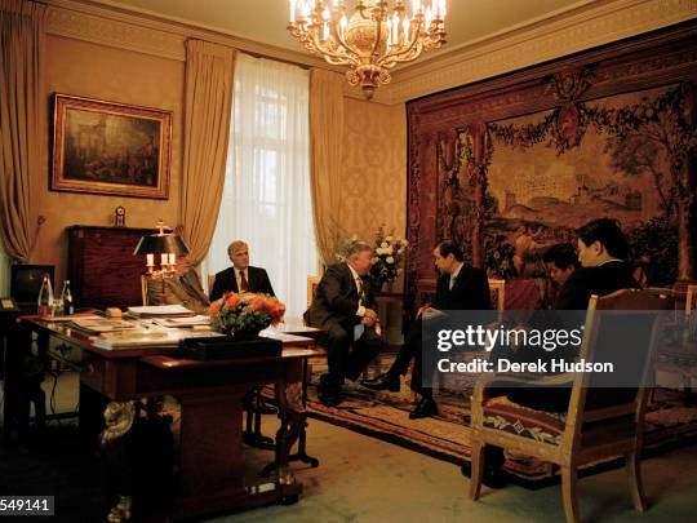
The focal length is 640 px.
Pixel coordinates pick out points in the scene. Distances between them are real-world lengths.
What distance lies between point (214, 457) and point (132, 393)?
0.60 metres

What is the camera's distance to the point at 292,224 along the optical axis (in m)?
8.88

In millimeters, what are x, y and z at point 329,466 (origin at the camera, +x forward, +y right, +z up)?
(3977, -116, -1272)

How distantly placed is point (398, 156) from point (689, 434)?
595 cm

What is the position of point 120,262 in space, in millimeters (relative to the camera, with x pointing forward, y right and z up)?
(7030, -2492, -14)

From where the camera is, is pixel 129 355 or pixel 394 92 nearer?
pixel 129 355

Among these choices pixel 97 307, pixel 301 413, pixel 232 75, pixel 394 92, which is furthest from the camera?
pixel 394 92

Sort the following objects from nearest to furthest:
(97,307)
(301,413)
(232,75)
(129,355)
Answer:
(129,355)
(301,413)
(97,307)
(232,75)

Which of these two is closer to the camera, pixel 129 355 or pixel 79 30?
pixel 129 355

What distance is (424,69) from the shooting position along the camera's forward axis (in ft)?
30.2

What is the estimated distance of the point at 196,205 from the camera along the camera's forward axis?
801 centimetres

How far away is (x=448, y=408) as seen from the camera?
18.2 ft

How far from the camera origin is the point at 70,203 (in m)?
7.32

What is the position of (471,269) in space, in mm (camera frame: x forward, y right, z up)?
(5687, 1094, -69)

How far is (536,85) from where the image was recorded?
307 inches

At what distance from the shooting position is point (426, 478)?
379 cm

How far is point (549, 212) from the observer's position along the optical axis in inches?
299

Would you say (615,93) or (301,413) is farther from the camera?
(615,93)

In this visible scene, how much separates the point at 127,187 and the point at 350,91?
3.61m

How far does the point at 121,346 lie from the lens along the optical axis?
9.48 feet

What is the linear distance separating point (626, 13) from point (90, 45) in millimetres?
5936

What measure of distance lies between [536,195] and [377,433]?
421cm

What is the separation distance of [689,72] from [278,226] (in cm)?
518
